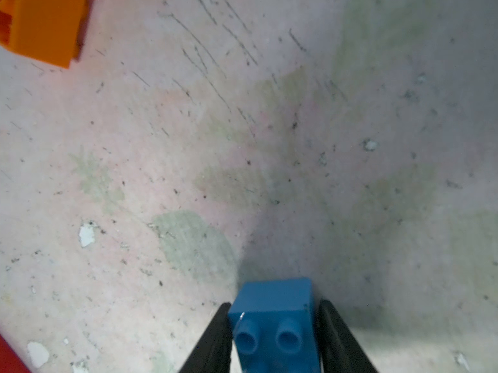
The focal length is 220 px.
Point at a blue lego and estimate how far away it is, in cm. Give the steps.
Position in the image: (271, 310)
Opposite edges: (232, 332), (313, 325)
Size in the image = √((313 - 232)² + (332 - 325)²) = 81 px
True size ≈ 2.9 cm
Distance from the camera = focal length · true size / size in the image = 220 · 2.9 / 81 = 7.9 cm
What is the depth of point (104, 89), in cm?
10.0
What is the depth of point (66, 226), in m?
0.12
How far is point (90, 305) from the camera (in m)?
0.12
